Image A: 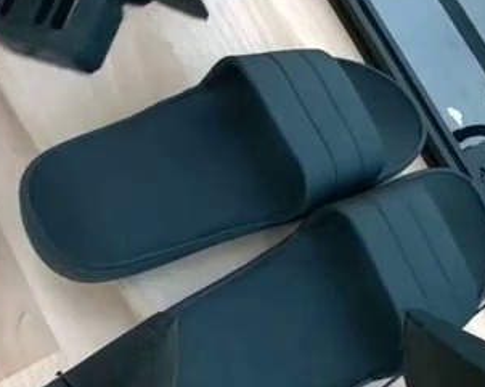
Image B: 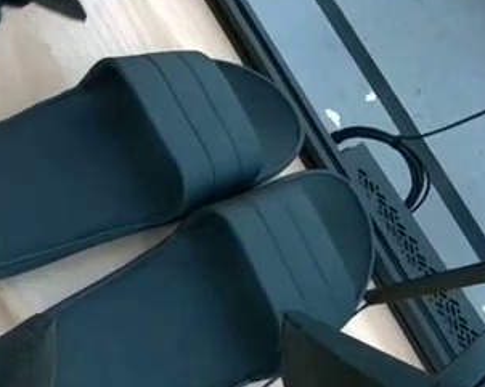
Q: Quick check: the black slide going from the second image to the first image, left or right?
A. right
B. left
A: A
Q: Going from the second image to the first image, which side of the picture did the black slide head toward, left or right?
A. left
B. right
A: B
